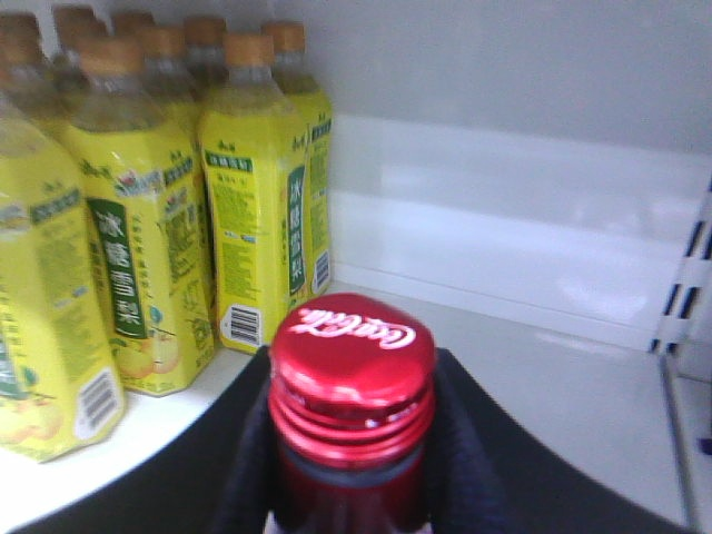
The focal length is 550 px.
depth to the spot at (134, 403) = 36 centimeters
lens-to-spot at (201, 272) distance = 38 centimeters
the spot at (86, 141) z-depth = 29 centimeters
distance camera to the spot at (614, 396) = 39 centimeters
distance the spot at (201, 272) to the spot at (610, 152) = 30 centimeters
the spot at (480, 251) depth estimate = 45 centimeters
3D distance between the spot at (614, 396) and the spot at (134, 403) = 33 centimeters
